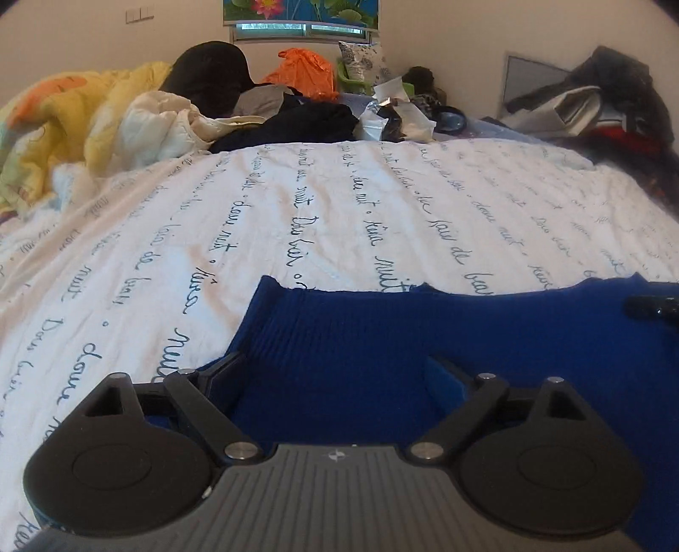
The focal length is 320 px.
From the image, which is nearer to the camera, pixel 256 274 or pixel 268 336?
pixel 268 336

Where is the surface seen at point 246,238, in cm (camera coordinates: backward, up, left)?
(-26.0, 4.2, 7.4)

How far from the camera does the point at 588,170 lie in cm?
52.6

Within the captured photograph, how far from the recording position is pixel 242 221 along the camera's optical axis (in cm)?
28.6

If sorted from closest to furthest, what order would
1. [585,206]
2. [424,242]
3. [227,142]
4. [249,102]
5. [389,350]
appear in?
1. [389,350]
2. [424,242]
3. [585,206]
4. [227,142]
5. [249,102]

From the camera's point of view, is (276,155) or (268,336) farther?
(276,155)

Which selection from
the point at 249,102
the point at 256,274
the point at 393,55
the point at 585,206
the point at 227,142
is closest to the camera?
the point at 256,274

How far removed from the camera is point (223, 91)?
2.137 ft

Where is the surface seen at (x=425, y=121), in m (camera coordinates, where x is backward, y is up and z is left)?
(-0.660, 0.394, -0.216)

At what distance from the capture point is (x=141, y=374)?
149 mm

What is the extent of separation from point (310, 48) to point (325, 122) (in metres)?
1.759

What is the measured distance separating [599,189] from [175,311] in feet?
2.225

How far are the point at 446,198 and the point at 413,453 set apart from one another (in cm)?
32.8

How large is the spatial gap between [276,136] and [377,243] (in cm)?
40.2

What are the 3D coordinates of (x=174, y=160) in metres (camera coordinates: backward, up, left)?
(-0.442, 0.208, 0.259)

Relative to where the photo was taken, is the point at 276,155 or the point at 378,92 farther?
the point at 378,92

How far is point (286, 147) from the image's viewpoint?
48.8 cm

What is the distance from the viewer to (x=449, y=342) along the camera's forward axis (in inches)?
6.55

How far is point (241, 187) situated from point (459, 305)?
0.281 metres

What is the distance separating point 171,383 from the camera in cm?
9.0

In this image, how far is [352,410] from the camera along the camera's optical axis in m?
0.134

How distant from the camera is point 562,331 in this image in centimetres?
16.8

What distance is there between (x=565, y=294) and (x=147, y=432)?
0.261 meters
